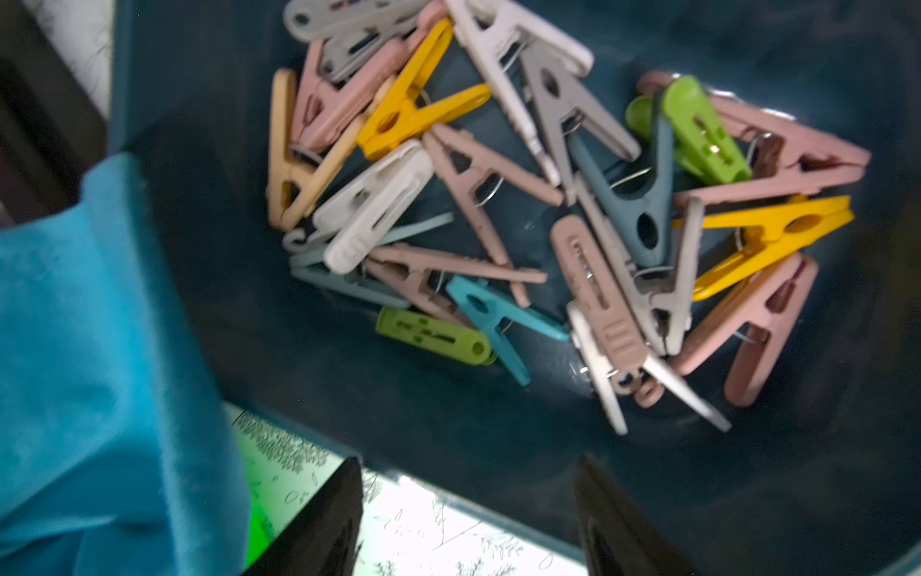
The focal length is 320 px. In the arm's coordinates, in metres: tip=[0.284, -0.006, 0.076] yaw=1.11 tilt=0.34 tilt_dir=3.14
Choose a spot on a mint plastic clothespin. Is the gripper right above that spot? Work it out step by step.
Mint plastic clothespin: pixel (484, 305)
Spot straight below the gripper: (484, 391)
Error right in the image ≈ -0.001 m
Error up in the image ≈ 0.036 m
Image right, in the arm's axes = (cos(yaw), sin(yaw)) = (cos(1.11), sin(1.11)) = (0.445, 0.896)
Image up, in the arm's axes = (-sin(yaw), cos(yaw)) = (-0.896, 0.445)
Move = error right * image right + error up * image up = -0.001 * (0.445, 0.896) + 0.036 * (-0.896, 0.445) = (-0.033, 0.015) m
Goal = tip + move = (0.284, -0.006) + (-0.033, 0.015) = (0.251, 0.009) m
Length of the move = sqrt((-0.033)^2 + 0.015^2) = 0.036 m
Lined up (within 0.02 m)? 0.036 >= 0.02, so no
